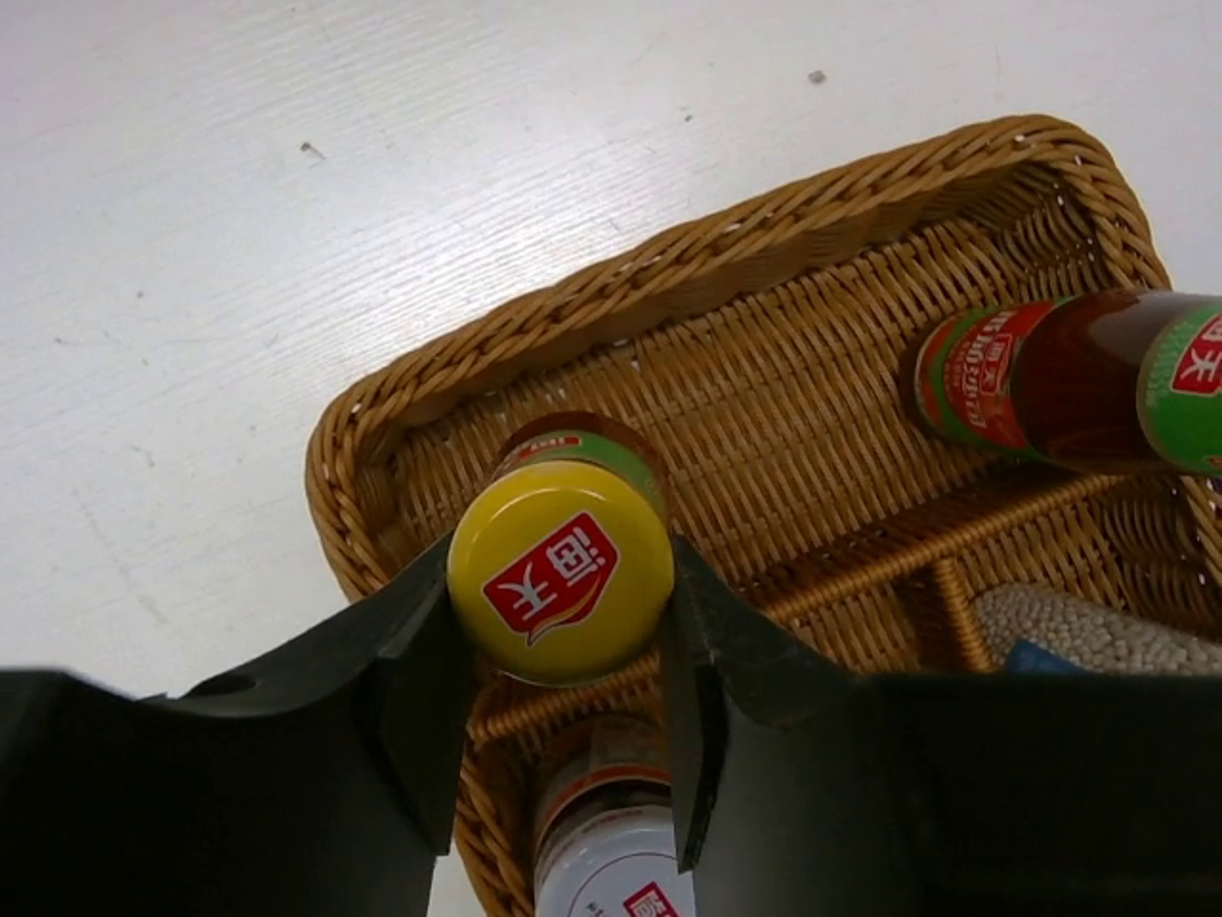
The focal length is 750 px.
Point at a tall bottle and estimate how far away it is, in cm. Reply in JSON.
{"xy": [1100, 383], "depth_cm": 19.3}
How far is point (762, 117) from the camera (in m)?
0.303
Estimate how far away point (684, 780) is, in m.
0.101
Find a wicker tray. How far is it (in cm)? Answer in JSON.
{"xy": [745, 339], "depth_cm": 30.0}
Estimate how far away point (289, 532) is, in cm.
30.3
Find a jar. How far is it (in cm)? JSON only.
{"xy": [604, 822], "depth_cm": 21.7}
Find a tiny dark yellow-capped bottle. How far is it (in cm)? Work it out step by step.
Location: (562, 562)
Edges: (474, 503), (667, 599)
Size in the image = √((667 − 474)² + (599 − 503)²) = 216 px
Real size ≈ 3.2 cm
Distance = focal length × real size ÷ size in the image = 750 × 3.2 ÷ 216 = 11.1 cm
